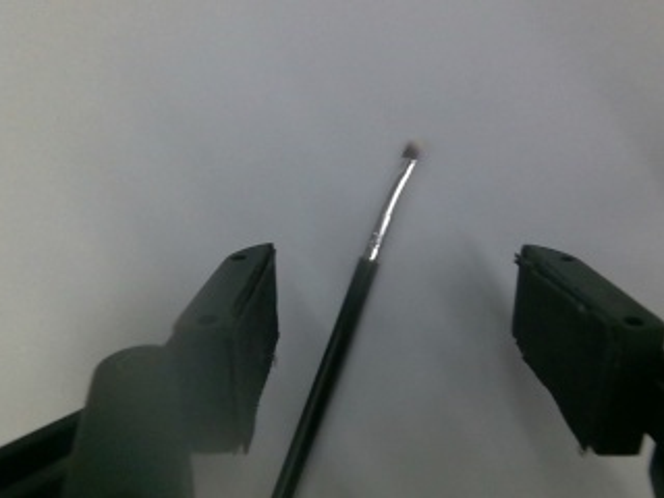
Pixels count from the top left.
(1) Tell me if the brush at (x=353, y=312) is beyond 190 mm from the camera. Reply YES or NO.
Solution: NO.
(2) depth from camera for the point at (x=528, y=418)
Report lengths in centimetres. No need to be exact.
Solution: 12 cm.
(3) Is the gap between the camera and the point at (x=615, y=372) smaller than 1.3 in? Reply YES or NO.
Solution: NO.
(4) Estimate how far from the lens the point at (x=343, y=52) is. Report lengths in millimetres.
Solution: 131 mm.
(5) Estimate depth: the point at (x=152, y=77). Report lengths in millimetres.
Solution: 138 mm.
